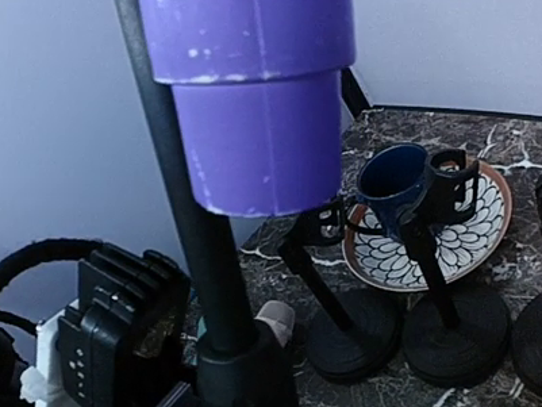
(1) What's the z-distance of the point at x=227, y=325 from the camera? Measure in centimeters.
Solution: 9.8 centimeters.
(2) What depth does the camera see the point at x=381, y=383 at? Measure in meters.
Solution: 0.422 meters.
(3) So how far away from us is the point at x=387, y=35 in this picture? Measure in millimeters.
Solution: 695 millimeters.
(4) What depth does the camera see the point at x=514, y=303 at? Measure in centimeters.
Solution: 40.3 centimeters.
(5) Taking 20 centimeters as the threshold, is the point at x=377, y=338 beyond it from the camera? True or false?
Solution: True.
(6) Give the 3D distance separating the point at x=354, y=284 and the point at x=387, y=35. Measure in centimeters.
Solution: 40.4 centimeters.
